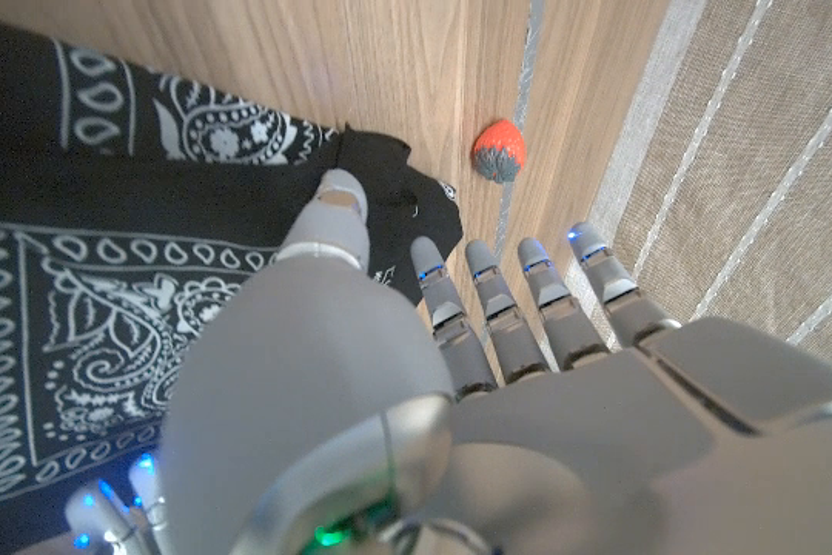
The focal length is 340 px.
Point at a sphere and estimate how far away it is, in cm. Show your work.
Location: (499, 150)
Endpoints: (477, 135), (523, 166)
Apparent span = √((523 − 477)² + (166 − 135)²) = 55 px
True span ≈ 4.3 cm
Depth = focal length × true span / apparent span = 340 × 4.3 / 55 = 26.6 cm
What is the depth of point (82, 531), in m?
0.158
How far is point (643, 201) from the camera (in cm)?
51.4
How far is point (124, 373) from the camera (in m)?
0.172
